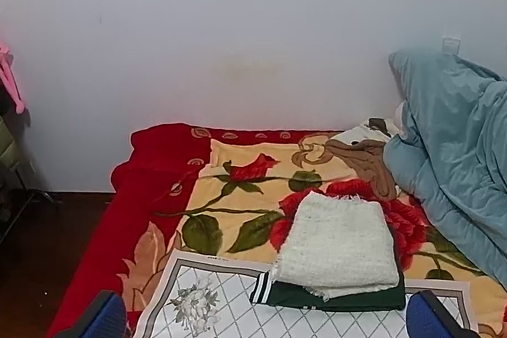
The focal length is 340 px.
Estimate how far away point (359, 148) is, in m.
1.25
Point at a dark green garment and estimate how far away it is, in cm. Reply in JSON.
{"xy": [288, 296], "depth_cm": 80.0}
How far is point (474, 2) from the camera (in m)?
0.95
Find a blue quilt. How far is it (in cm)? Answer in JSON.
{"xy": [505, 170], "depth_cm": 79.8}
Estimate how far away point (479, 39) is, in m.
1.05
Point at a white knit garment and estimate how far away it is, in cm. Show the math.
Position in the image: (337, 251)
Edge pixels: (285, 241), (394, 256)
Size in pixels = sqrt((394 - 285)^2 + (256 - 241)^2) = 110 px
True size: about 26.9 cm
Depth = focal length * true size / size in pixels = 340 * 26.9 / 110 = 83.1 cm
